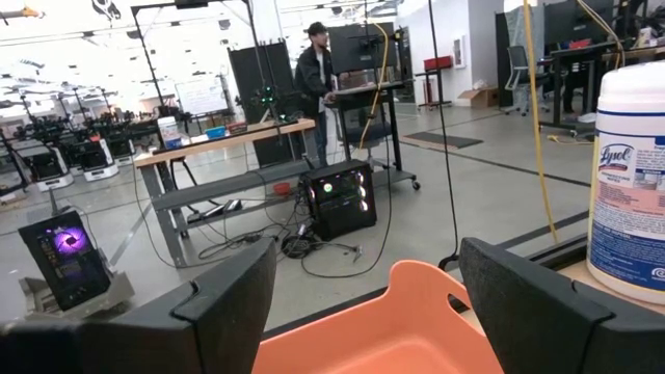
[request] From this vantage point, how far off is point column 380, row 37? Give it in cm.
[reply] 208.5
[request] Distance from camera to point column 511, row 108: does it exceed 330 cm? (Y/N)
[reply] Y
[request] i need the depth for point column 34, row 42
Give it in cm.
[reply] 375.7
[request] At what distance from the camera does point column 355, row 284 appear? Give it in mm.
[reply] 1604
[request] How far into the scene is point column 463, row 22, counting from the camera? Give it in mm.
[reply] 4569
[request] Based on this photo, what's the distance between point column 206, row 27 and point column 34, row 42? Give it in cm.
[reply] 189.9
